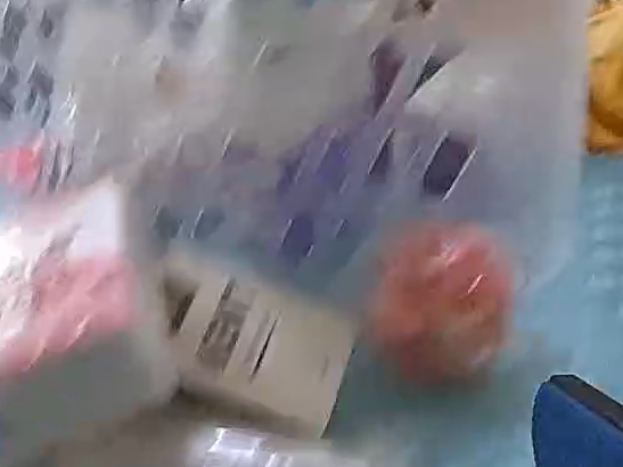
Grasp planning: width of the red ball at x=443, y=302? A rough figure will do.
0.04 meters
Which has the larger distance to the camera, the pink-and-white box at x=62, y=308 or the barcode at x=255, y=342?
The barcode
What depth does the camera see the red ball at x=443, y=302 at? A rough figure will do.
0.22 meters
